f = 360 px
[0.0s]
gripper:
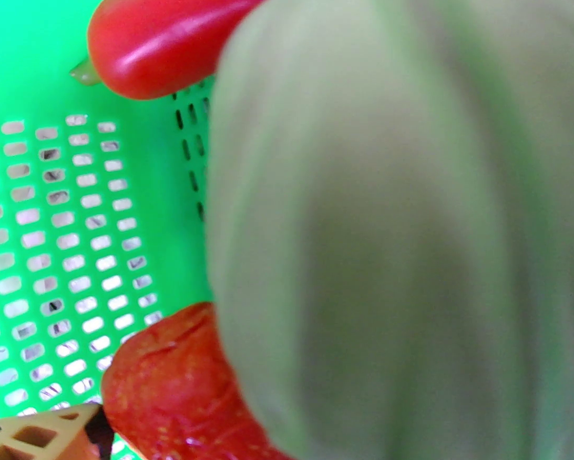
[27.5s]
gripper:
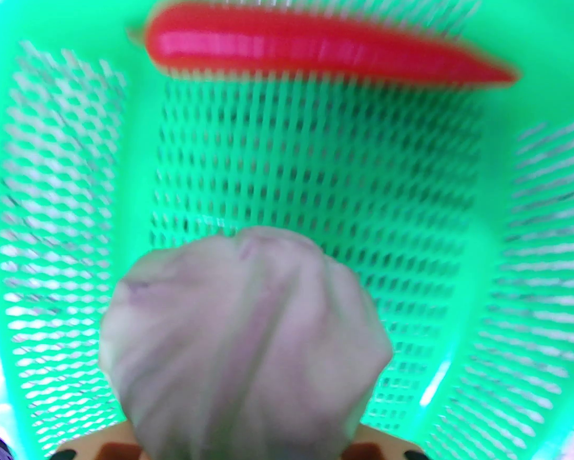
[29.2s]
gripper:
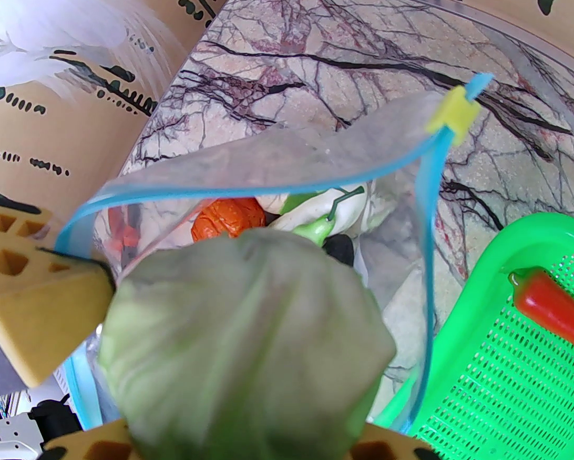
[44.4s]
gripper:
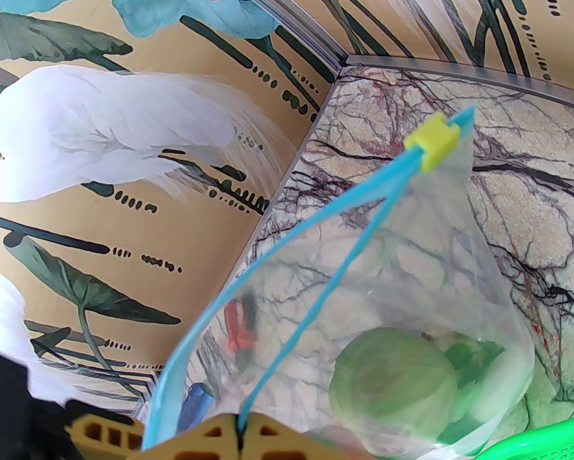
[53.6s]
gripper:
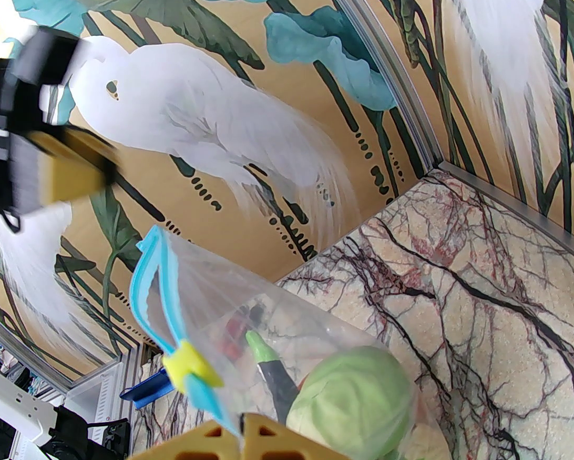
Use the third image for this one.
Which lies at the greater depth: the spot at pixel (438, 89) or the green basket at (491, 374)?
The spot at pixel (438, 89)

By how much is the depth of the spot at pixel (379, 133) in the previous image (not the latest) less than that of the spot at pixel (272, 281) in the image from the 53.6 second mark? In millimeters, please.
234 millimeters

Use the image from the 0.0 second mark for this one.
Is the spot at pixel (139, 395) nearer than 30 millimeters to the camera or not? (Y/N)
N

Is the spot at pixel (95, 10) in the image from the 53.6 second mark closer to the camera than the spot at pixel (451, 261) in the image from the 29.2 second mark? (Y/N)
N

